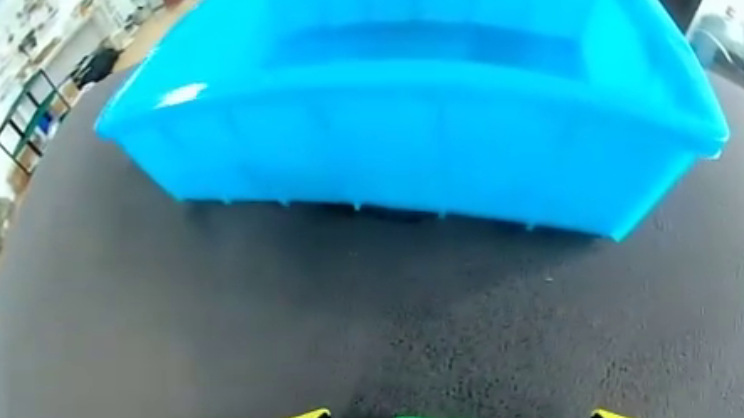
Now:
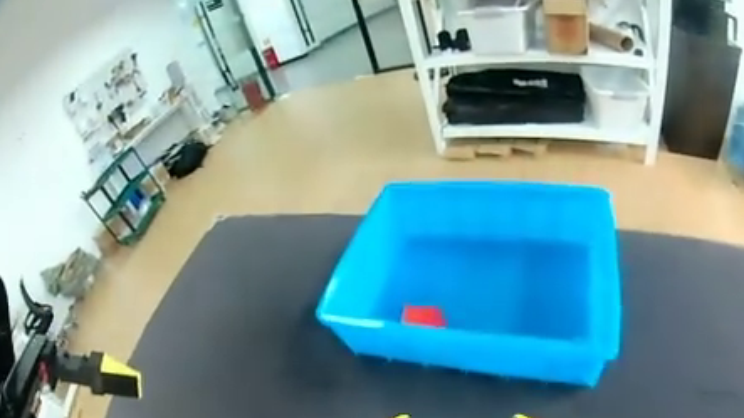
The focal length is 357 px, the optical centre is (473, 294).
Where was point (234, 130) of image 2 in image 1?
[147, 29]
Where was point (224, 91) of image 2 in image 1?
out of view
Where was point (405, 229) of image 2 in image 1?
[286, 18]
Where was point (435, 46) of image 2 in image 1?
out of view
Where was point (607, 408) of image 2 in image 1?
[644, 287]
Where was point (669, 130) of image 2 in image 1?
hidden
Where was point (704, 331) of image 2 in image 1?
out of view
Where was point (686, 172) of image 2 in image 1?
hidden
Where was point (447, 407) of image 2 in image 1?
[319, 284]
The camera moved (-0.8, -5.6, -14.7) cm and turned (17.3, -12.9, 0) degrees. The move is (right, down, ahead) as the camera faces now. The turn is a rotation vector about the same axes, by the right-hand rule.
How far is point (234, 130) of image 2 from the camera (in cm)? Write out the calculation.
Same point in image 1: (147, 29)
Lens distortion: too large to triangulate
Depth ≈ 298.2 cm
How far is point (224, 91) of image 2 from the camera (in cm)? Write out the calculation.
Same point in image 1: out of view, so can't triangulate
Depth ≈ 291.3 cm
